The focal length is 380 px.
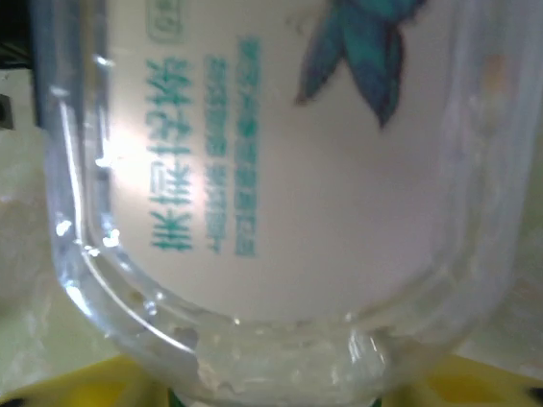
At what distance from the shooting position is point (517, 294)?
0.641ft

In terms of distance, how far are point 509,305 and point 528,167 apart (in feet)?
0.254

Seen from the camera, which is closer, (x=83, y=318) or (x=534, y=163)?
(x=534, y=163)

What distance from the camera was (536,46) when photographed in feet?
0.730

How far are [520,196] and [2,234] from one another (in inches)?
13.86

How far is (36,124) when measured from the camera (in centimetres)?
29.9

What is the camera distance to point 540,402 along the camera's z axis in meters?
0.062

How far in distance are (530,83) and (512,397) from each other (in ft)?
0.715

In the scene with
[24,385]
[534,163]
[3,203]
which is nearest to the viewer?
[534,163]

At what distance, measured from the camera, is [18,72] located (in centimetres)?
31.7

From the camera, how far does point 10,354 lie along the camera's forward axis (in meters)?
0.255

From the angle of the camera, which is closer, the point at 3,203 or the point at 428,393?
the point at 428,393

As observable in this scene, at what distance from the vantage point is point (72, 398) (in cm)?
6.5

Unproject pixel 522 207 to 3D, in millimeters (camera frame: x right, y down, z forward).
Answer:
(138, 2, 204)

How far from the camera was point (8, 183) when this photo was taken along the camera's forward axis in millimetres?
291

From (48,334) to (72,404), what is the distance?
8.99 inches

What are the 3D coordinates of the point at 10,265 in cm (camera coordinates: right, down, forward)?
(-19.4, 4.6, 27.3)

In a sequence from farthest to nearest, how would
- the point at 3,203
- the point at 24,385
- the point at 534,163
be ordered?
the point at 3,203
the point at 24,385
the point at 534,163

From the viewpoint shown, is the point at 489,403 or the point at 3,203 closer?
the point at 489,403

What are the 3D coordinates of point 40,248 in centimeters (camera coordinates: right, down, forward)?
(-16.9, 3.3, 27.0)

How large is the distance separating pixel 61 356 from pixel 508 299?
0.275 m

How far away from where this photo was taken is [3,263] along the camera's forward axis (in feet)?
0.899

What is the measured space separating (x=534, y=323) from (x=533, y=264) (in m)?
0.031
